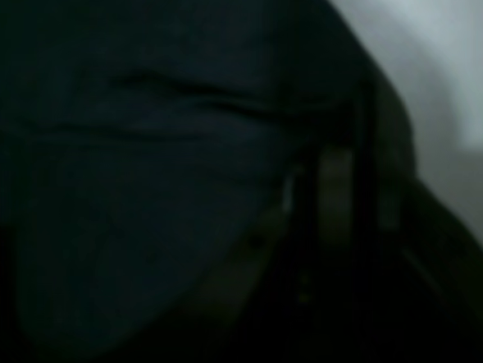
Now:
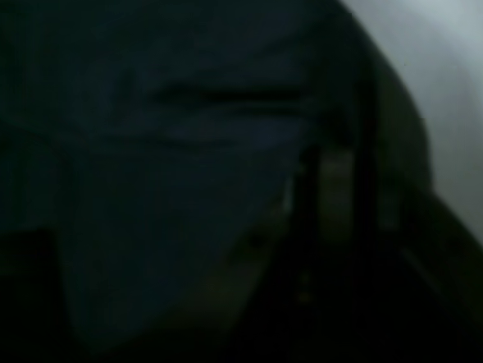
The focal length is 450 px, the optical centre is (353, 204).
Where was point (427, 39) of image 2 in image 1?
[395, 36]
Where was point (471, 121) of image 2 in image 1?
[443, 122]
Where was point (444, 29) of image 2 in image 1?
[412, 26]
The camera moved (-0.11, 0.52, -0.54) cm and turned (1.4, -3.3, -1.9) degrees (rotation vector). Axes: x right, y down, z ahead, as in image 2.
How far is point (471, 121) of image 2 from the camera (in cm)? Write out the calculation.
Same point in image 1: (443, 122)
Lens distortion: small
Without the rotation = (443, 122) rotated by (-1.4, 3.3, 1.9) degrees = (472, 136)
Parallax in y = 136 - 121 = 15 px
Pixels from centre = 136 - 204 = -68 px
Depth = (focal length * move down - pixels from centre * move ahead) / parallax = (450 * 0.52 - (-68) * (-0.54)) / 15 = (234 - 36.72) / 15 = 197.28 / 15 = 13.2 cm
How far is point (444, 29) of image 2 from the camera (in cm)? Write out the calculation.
Same point in image 1: (412, 26)
Lens distortion: small
Without the rotation = (412, 26) rotated by (-1.4, 3.3, 1.9) degrees = (444, 39)
Parallax in y = 39 - 29 = 10 px
Pixels from centre = 39 - 204 = -165 px
Depth = (focal length * move down - pixels from centre * move ahead) / parallax = (450 * 0.52 - (-165) * (-0.54)) / 10 = (234 - 89.1) / 10 = 144.9 / 10 = 14.5 cm
